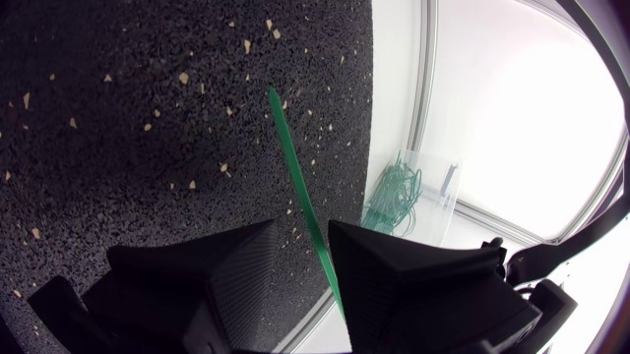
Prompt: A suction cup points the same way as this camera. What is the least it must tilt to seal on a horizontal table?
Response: 62°

